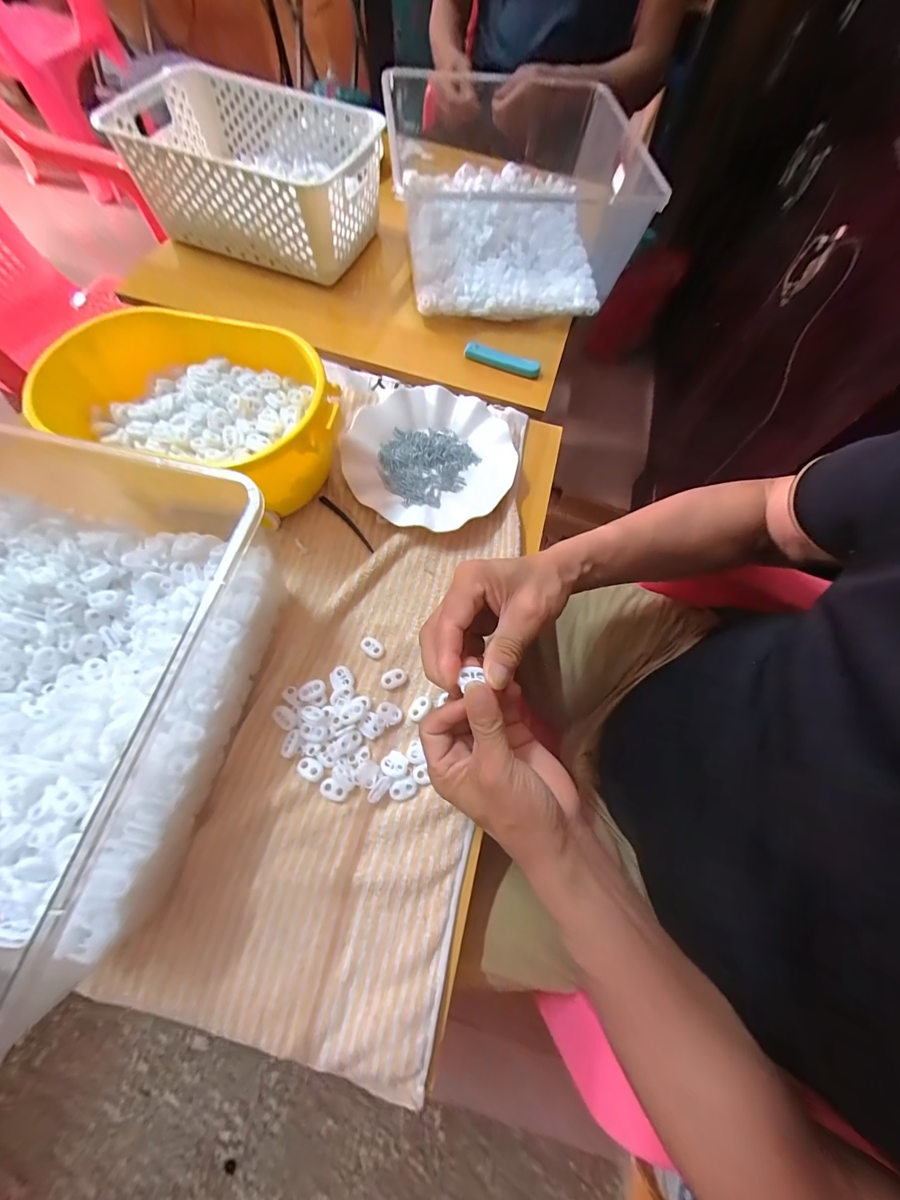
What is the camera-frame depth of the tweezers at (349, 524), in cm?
39.9
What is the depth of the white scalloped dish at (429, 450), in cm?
42.1
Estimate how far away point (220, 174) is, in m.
0.47
